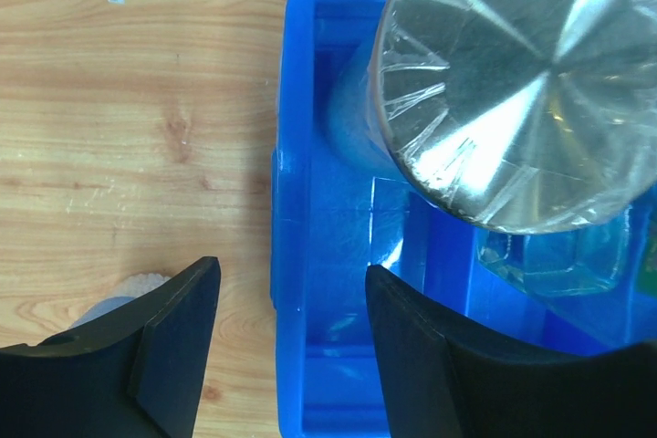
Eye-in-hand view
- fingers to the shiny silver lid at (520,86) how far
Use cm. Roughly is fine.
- That's about 10 cm.
